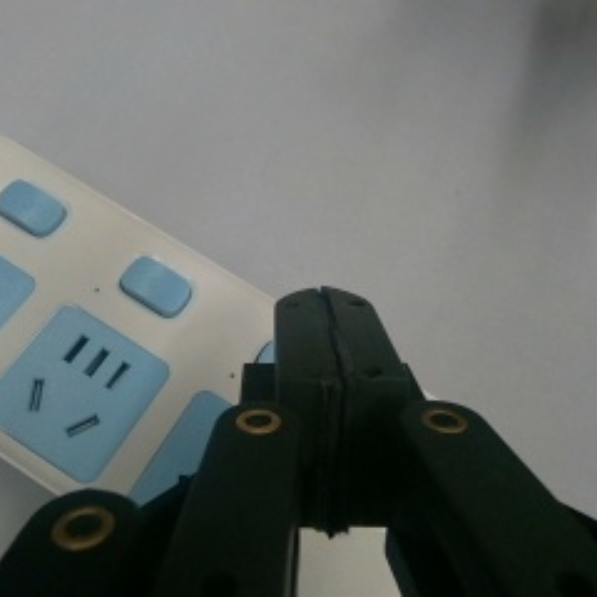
- Suppose the image is mirrored top-to-bottom; is the socket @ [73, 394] then positioned higher in it than the blue button @ [26, 205]?
- yes
- If a curtain were drawn across the photo starting from the right edge, would the socket be hidden before the centre is?
- no
- Which half of the photo should I crop off to remove the blue button @ [26, 205], left or right?
- left
- With the blue button @ [26, 205] in the right hand and the socket in the left, each pinched across its width, which hand has the larger gap between its fingers, left arm or right arm?
- left arm
- If I'm setting the blue button @ [26, 205] down, will it need less room than the socket?
- yes
- Which side, left or right, should the arm veer to deliberately nudge the socket?
- left
